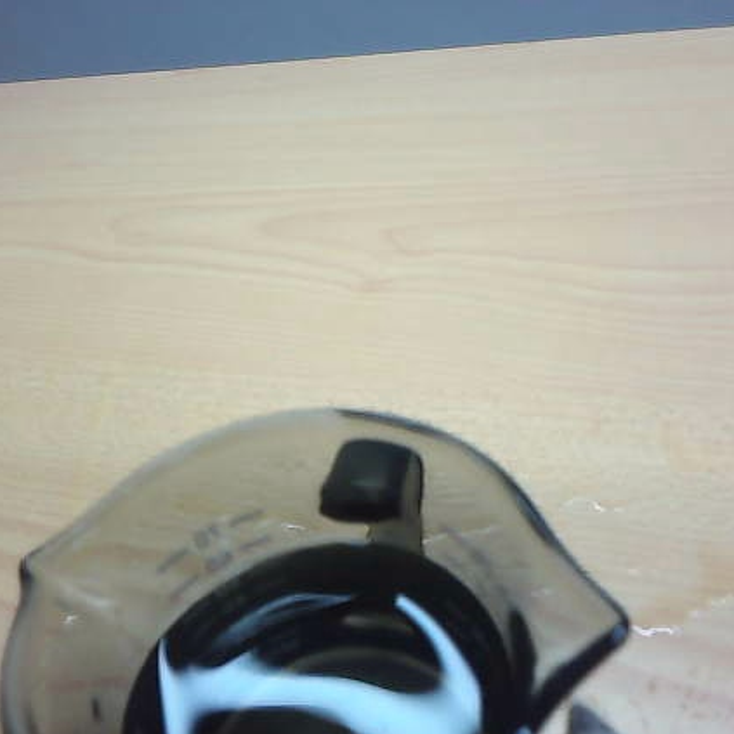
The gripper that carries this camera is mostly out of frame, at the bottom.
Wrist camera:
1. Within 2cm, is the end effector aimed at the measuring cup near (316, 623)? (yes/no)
yes
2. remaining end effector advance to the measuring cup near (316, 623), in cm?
2.3
